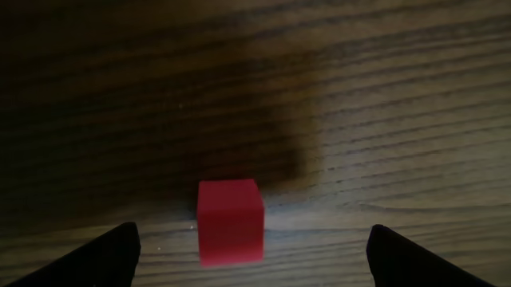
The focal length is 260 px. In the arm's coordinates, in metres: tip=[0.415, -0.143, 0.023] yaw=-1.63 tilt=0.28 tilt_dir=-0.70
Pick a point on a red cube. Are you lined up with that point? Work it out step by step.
Red cube: at (231, 207)
Spot straight below the gripper: (250, 236)
Error right in the picture ≈ -0.008 m
Error up in the picture ≈ 0.011 m
Picture right, in the arm's axes = (cos(yaw), sin(yaw)) = (cos(-1.63), sin(-1.63)) = (-0.059, -0.998)
Picture up, in the arm's axes = (-sin(yaw), cos(yaw)) = (0.998, -0.059)
Move = error right × picture right + error up × picture up = -0.008 × (-0.059, -0.998) + 0.011 × (0.998, -0.059) = (0.011, 0.007) m
Goal = tip + move = (0.415, -0.143) + (0.011, 0.007) = (0.426, -0.136) m
Length of the move = √(0.011² + 0.007²) = 0.013 m
Lined up (within 0.02 m)? 0.013 < 0.02, so yes
